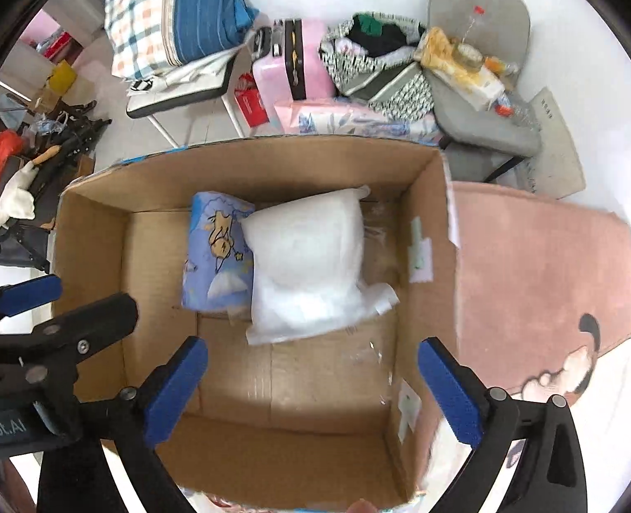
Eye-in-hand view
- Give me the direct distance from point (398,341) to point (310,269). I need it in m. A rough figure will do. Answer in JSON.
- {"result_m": 0.12}
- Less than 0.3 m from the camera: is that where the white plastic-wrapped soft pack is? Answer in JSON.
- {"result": true}
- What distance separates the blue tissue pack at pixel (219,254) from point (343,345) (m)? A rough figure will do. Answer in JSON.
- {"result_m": 0.14}
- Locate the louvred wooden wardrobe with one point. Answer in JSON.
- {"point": null}
